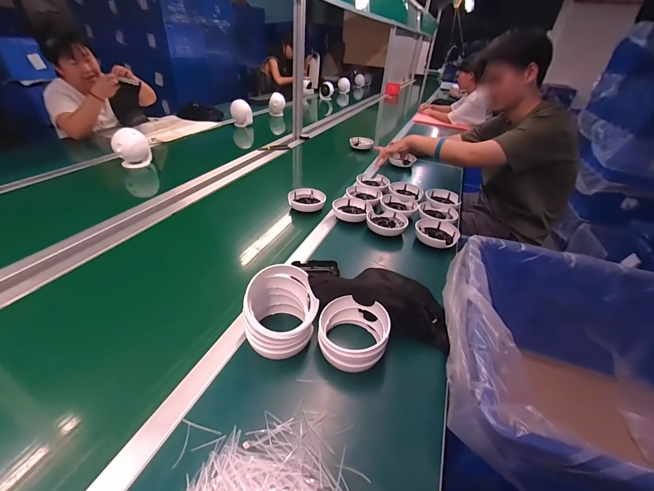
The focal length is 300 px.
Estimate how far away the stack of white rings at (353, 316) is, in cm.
51.7
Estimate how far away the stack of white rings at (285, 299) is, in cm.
50.8
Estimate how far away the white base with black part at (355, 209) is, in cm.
89.8
